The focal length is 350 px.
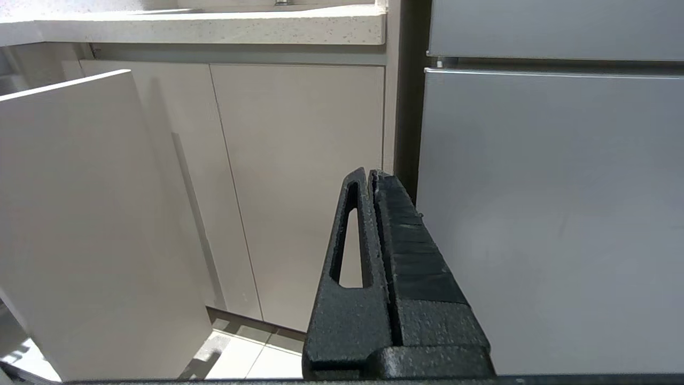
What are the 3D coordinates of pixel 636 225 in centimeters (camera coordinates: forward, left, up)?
(42.1, -36.0, -3.9)

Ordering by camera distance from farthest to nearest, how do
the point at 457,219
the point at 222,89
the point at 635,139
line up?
the point at 222,89 > the point at 457,219 > the point at 635,139

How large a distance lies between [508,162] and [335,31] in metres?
0.301

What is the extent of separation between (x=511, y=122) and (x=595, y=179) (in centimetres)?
12.0

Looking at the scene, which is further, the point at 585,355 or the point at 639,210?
the point at 585,355

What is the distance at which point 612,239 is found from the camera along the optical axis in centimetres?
43.8

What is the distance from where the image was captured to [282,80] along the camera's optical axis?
1.869ft

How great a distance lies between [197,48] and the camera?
1.930 ft

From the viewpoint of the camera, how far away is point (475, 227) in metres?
0.497

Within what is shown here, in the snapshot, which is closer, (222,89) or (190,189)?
(222,89)

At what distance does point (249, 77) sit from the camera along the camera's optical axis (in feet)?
1.922

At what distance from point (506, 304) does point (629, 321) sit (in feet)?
0.522

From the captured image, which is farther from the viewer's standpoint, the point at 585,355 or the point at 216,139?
the point at 216,139

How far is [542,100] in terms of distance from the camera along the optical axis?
393 millimetres

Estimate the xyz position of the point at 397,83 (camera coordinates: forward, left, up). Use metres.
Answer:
(0.523, -0.082, 0.168)

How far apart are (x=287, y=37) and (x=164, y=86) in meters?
0.287

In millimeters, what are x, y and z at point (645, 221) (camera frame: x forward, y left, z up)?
(414, -366, -32)

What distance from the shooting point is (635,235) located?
0.427 m

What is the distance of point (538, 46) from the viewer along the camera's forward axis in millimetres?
373

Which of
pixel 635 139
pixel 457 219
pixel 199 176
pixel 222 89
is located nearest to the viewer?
pixel 635 139

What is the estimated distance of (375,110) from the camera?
0.549 m

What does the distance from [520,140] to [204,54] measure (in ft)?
1.693

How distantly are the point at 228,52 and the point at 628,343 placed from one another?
76.4cm
